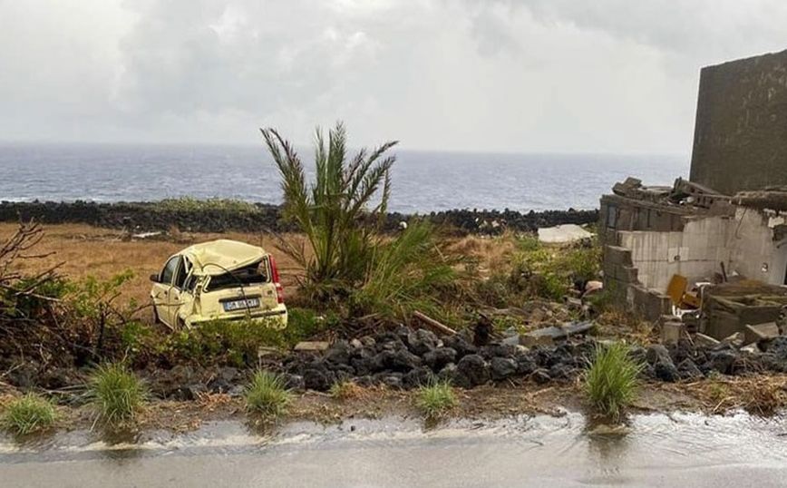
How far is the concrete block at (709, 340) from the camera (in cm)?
932.0
